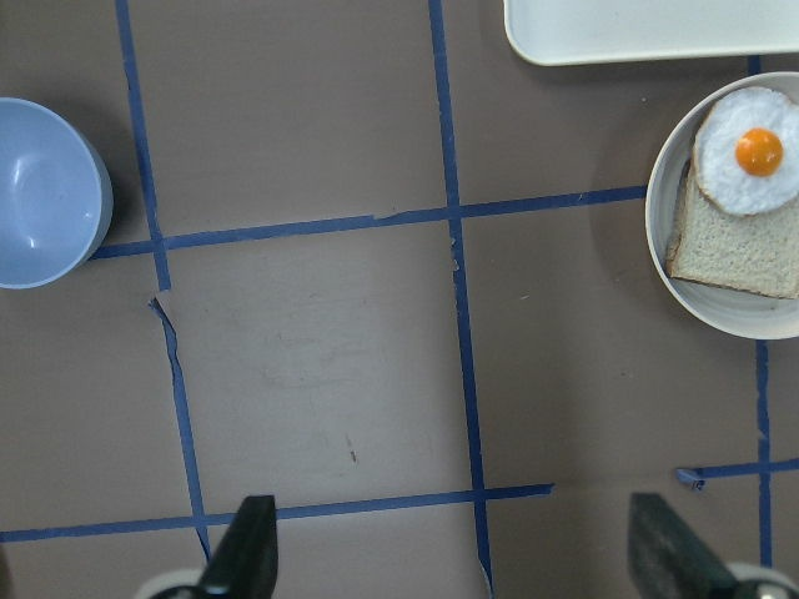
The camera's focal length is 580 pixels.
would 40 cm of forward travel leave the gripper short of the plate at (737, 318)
No
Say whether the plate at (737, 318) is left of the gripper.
No
